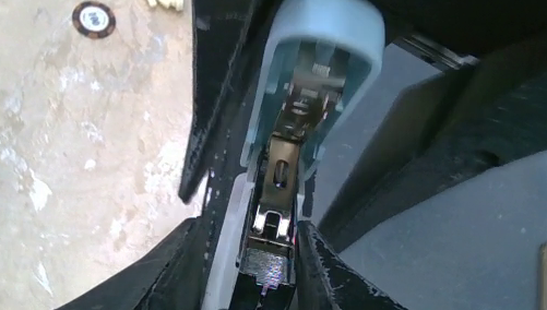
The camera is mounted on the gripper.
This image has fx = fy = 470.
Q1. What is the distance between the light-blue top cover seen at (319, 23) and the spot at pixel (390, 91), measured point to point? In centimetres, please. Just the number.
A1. 49.1

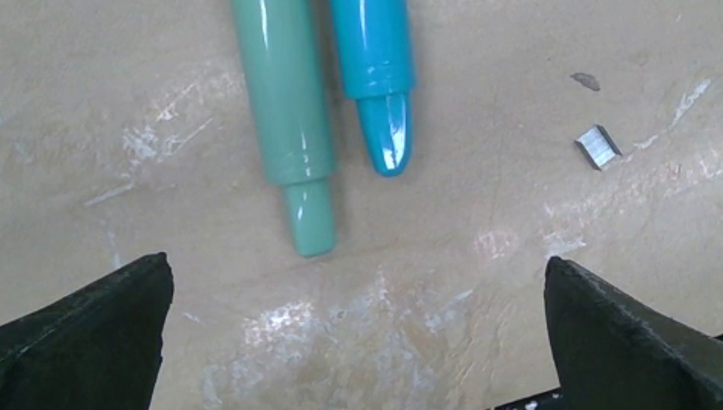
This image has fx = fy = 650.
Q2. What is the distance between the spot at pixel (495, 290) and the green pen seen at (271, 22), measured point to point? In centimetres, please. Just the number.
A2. 16.2

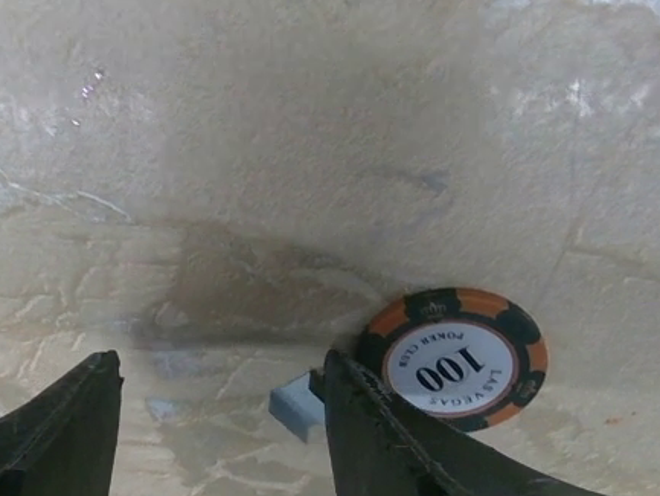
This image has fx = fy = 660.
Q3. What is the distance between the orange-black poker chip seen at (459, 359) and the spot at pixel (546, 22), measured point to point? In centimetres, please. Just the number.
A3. 6.8

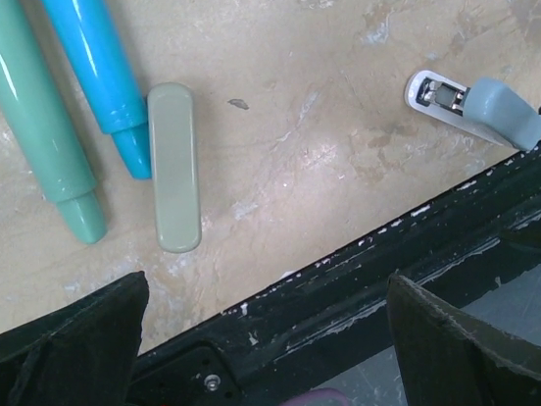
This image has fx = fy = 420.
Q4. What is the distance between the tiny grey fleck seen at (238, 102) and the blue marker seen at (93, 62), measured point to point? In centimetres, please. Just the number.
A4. 9.6

